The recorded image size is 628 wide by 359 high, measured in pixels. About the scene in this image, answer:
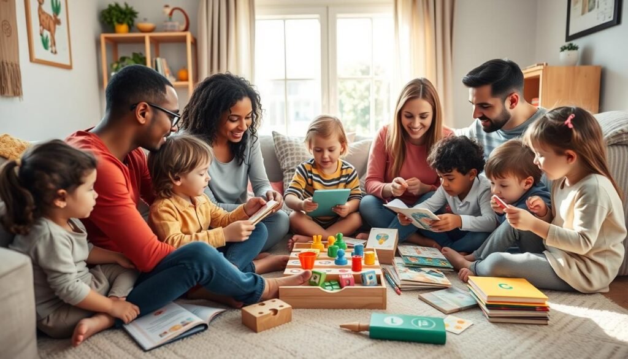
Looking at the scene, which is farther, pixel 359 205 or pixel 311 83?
pixel 311 83

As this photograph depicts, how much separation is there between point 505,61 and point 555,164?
0.79m

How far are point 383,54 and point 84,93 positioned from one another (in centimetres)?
273

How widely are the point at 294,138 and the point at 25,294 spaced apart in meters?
1.82

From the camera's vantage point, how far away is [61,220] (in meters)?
1.23

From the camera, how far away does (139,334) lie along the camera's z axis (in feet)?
4.23

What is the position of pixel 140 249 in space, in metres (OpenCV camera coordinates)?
(-0.52, 0.21, 1.33)

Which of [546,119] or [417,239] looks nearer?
[546,119]

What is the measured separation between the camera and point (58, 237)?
1183 mm

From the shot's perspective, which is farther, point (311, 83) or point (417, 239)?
point (311, 83)

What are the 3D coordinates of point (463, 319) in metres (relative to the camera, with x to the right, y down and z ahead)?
(0.47, 0.44, 1.39)

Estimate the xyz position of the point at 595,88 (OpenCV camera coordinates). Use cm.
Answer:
(198, -64, 315)

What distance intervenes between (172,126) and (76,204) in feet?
1.52

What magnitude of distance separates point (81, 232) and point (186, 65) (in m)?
3.20

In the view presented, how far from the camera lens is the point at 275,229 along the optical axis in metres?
2.06

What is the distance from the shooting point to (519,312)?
4.53 ft

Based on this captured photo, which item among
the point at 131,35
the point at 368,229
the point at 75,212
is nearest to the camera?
the point at 75,212

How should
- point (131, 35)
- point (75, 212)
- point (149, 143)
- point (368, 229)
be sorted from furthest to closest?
point (131, 35), point (368, 229), point (149, 143), point (75, 212)

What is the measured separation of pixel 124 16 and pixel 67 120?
3.51ft

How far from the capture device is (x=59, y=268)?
116 cm

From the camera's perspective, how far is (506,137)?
6.89 feet

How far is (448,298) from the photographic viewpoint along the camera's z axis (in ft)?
5.05

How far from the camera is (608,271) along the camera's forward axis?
61.7 inches
